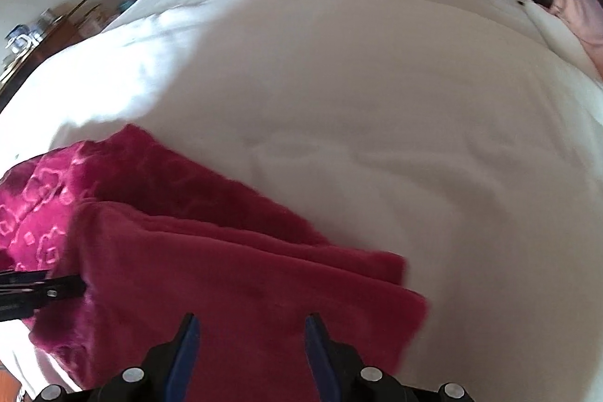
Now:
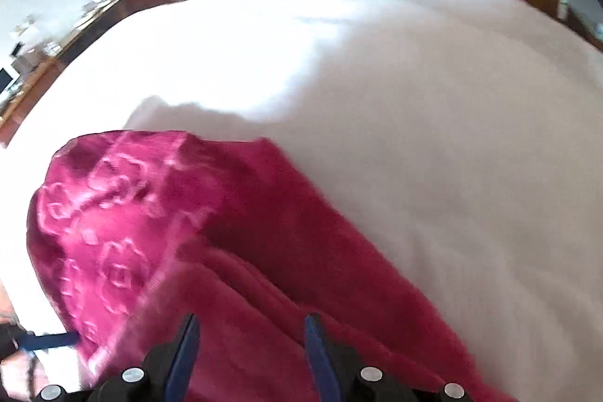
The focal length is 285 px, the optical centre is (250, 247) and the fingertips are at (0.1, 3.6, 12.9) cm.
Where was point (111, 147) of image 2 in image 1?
[36, 167]
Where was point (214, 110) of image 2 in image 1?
[107, 120]
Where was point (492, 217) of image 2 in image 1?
[316, 122]
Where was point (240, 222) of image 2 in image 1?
[117, 181]
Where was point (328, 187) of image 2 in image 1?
[181, 144]
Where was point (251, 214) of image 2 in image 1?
[123, 174]
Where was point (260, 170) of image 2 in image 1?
[127, 145]
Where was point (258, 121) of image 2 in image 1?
[135, 117]
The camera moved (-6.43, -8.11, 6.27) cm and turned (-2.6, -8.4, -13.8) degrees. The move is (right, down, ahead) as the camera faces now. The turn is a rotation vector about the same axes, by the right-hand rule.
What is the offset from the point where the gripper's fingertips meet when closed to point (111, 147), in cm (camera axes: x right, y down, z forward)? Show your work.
In image 1: (36, 167)
Lens distortion: too large to triangulate
Depth: about 28.1 cm
Right of the camera: about -15.7 cm
Down from the camera: about -11.3 cm
From the fingertips = (right, down, depth) - fingertips = (-15.7, -11.3, 28.1) - (0.1, 3.6, 12.9) = (-15.8, -14.9, 15.2) cm
If I closed now, would that point be between the fingertips? no
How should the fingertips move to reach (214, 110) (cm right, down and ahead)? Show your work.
In image 1: (107, 120)
Lens distortion: too large to triangulate
Depth: about 29.6 cm
Right of the camera: about -4.0 cm
Down from the camera: about -15.6 cm
From the fingertips = (right, down, depth) - fingertips = (-4.0, -15.6, 29.6) - (0.1, 3.6, 12.9) = (-4.1, -19.2, 16.7) cm
If I closed now, would that point be between the fingertips? no
